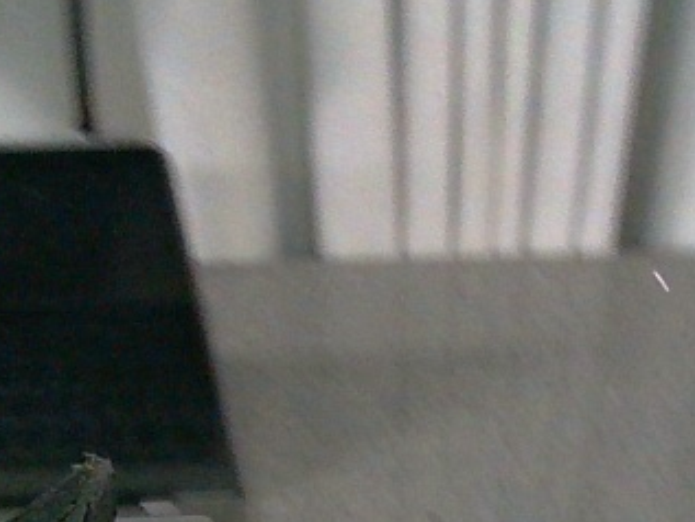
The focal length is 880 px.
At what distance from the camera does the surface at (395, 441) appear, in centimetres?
~46 centimetres

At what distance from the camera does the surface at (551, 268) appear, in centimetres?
~59 centimetres

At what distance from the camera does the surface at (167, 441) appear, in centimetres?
~40 centimetres

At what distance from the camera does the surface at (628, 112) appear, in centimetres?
~56 centimetres

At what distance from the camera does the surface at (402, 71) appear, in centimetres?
~54 centimetres

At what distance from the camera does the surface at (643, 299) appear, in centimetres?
~56 centimetres

